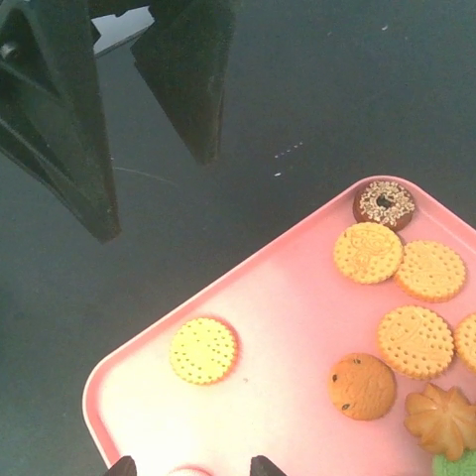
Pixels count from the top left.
Prompt: For a 90 mm opening, is the orange cookie at (361,382) narrow enough?
Response: yes

